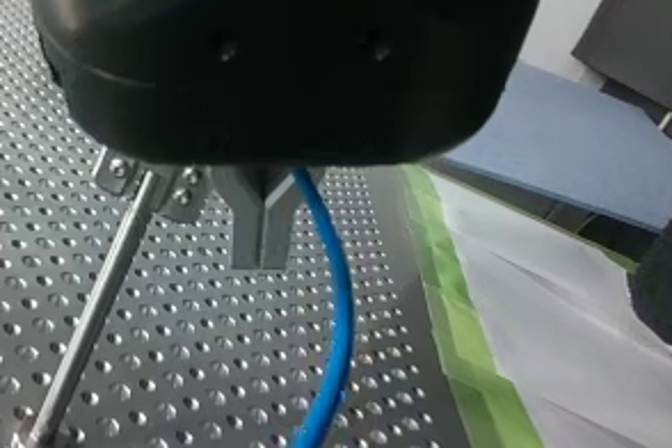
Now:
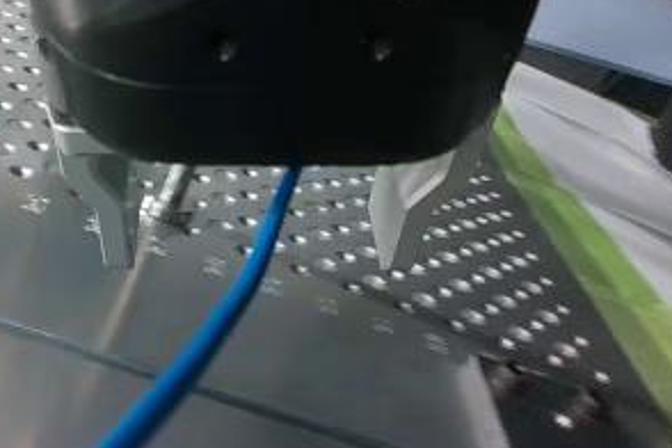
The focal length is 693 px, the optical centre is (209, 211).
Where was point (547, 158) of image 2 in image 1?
[494, 331]
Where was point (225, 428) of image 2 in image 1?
out of view
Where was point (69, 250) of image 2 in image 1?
out of view
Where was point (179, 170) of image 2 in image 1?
[46, 412]
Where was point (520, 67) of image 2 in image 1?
[493, 208]
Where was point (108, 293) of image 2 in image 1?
out of view
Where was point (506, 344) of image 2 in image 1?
out of view
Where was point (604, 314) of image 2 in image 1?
out of view
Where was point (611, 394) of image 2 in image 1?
out of view
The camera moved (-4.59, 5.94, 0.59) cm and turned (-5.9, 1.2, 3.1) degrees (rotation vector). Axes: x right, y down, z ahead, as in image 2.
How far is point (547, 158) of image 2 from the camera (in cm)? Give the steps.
Same point in image 1: (494, 331)
Lens distortion: small
Without the rotation = (494, 331) rotated by (5.9, -1.2, -3.1) degrees = (478, 243)
Parallax in y = 243 − 158 = 85 px
Pixels from centre = 243 − 211 = 32 px
Depth = (focal length × move down − pixels from centre × move ahead) / parallax = (693 × 5.94 − 32 × 0.59) / 85 = (4116.42 − 18.88) / 85 = 4097.54 / 85 = 48.2 cm
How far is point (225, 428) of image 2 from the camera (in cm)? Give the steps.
Same point in image 1: out of view, so can't triangulate
Estimated depth ≈ 16.8 cm
